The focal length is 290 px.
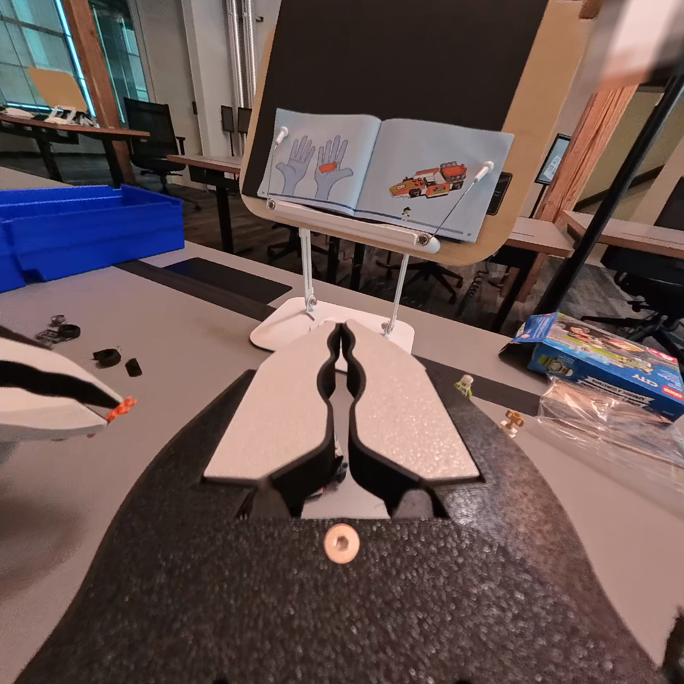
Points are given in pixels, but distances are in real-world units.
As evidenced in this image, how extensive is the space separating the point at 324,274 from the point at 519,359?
7.015ft

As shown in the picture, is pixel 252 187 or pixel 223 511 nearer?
pixel 223 511

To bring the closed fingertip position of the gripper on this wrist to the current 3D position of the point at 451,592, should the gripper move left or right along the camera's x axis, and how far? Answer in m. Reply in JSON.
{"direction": "right", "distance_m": 0.017}

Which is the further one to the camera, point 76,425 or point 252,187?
point 252,187

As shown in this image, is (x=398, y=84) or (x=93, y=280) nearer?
(x=398, y=84)

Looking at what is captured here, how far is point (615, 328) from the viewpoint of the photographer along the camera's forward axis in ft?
7.278

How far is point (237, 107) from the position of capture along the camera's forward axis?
440.1 cm

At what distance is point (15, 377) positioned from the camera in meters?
0.171

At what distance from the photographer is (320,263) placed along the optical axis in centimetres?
265.5

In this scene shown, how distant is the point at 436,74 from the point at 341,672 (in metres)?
0.411

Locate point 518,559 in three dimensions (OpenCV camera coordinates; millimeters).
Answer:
(31, 38, 51)

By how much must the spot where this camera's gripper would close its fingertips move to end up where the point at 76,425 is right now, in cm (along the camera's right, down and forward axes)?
(-14.8, 5.5, 1.5)

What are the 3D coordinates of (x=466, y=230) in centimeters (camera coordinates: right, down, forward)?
(12.7, -11.3, 29.1)

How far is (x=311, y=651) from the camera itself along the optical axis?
0.039 metres

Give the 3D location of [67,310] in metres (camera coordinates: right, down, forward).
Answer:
(-0.401, -0.047, 0.420)

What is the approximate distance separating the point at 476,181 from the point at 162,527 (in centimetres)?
33.2

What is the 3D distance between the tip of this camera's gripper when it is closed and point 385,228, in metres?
0.200

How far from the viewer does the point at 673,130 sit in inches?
146.62

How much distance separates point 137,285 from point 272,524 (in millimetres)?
580

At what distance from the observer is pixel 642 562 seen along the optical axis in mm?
227

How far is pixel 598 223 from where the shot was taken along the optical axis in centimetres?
107.7

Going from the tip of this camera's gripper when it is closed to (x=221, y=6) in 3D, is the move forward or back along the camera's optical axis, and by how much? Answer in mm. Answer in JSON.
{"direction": "forward", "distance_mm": 3726}

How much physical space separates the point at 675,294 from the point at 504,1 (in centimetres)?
215.6

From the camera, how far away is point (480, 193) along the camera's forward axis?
28.5 centimetres

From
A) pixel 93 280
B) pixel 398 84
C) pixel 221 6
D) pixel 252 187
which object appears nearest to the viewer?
pixel 398 84

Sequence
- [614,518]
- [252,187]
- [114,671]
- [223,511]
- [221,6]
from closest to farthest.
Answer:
[114,671] < [223,511] < [614,518] < [252,187] < [221,6]

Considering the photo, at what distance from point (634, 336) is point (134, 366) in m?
2.583
